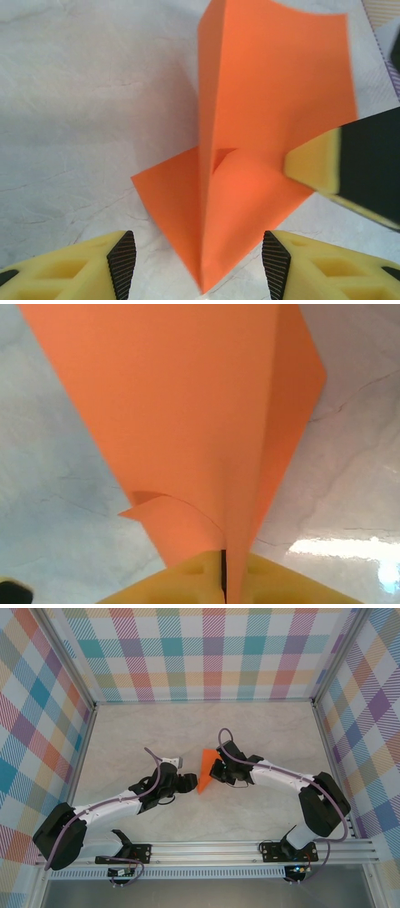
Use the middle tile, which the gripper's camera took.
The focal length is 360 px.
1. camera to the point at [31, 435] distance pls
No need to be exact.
282 mm
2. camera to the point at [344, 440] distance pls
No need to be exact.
140 mm
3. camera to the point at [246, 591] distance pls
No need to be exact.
70 mm
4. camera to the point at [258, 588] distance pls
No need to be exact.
71 mm
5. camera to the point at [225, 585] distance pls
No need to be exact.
73 mm
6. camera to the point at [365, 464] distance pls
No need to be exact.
137 mm
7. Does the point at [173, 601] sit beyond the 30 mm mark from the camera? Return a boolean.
true
